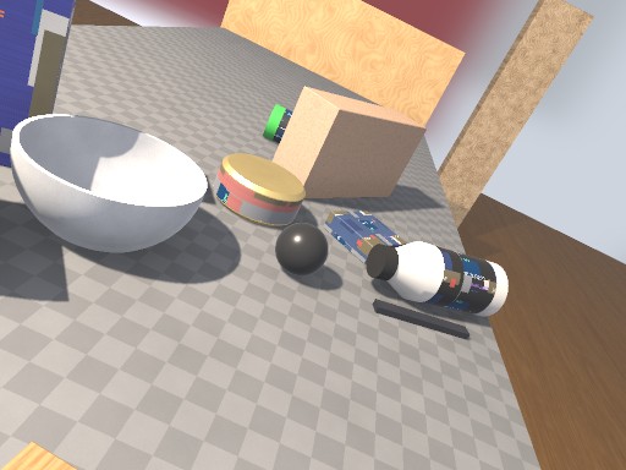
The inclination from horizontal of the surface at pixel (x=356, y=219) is 0 degrees.
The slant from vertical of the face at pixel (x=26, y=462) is 90 degrees.
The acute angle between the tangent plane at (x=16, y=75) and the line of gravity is 0 degrees.
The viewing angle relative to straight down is 66 degrees.
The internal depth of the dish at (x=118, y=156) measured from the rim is 0.05 m.
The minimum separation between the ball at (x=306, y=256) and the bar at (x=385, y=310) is 0.05 m.
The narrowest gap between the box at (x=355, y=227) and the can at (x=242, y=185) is 0.03 m.
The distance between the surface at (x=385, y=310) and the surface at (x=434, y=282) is 0.05 m.
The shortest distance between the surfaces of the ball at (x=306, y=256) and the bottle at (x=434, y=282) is 0.05 m.
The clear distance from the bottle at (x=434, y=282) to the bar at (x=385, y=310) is 0.01 m.
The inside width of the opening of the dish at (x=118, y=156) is 0.11 m.
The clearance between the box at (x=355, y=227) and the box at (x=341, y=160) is 0.05 m.
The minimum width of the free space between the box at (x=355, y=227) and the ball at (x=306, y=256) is 0.07 m.
